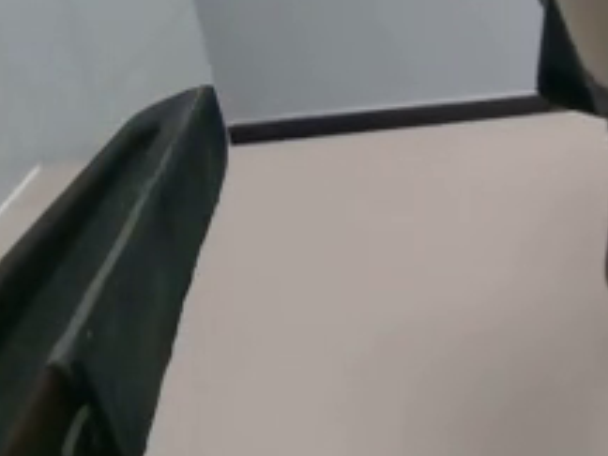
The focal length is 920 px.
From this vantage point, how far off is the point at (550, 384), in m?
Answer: Approximately 0.575 meters.
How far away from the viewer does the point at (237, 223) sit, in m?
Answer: Approximately 0.845 meters.
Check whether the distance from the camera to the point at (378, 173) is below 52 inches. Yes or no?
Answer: Yes.
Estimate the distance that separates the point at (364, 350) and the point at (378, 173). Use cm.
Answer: Approximately 26.8 centimeters.
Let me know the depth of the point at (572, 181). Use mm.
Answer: Approximately 798 millimeters.
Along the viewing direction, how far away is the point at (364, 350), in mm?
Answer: Approximately 649 millimeters.
